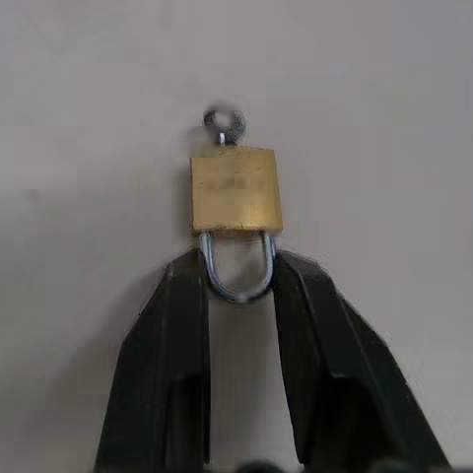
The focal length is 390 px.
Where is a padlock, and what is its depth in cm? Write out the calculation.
Pixel: (235, 177)
Edges: (193, 205), (279, 202)
Span in pixels = √((279 − 193)² + (205 − 202)²) = 86 px
Real span ≈ 2.3 cm
Depth = focal length × real span / span in pixels = 390 × 2.3 / 86 = 10.4 cm
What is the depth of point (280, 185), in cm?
11.8
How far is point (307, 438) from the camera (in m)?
0.069
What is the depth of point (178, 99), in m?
0.115
